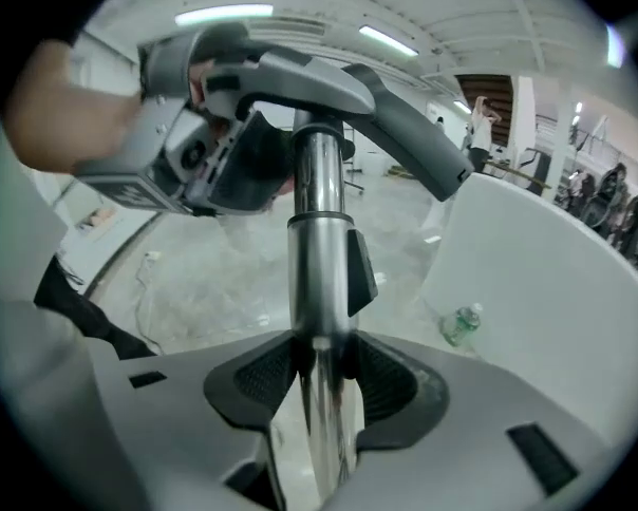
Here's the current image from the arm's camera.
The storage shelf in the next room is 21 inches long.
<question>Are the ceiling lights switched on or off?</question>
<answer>The ceiling lights are switched on.</answer>
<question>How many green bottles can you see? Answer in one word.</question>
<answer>One</answer>
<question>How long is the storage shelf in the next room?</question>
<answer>The storage shelf in the next room is 21 inches long.</answer>
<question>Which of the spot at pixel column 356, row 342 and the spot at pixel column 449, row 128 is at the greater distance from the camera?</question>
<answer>The spot at pixel column 449, row 128.</answer>
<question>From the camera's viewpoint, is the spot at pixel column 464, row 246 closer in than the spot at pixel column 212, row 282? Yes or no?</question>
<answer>Yes.</answer>
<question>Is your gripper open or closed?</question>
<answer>Partly open</answer>
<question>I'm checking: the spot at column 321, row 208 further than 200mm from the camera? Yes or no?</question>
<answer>No.</answer>
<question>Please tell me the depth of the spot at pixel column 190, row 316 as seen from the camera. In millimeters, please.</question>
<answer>About 653mm.</answer>
